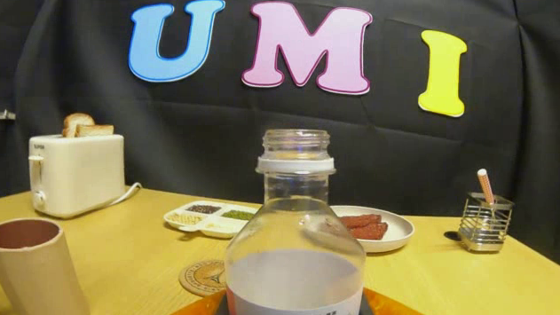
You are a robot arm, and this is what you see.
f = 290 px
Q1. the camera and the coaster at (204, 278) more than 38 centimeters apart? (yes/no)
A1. No.

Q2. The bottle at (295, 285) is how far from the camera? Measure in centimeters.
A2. 9.4 centimeters.

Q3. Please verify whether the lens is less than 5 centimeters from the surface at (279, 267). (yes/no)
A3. No.

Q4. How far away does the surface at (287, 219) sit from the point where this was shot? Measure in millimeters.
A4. 107 millimeters.

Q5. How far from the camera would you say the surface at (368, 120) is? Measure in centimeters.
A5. 73.7 centimeters.

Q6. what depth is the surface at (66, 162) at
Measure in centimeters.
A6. 42.2 centimeters.

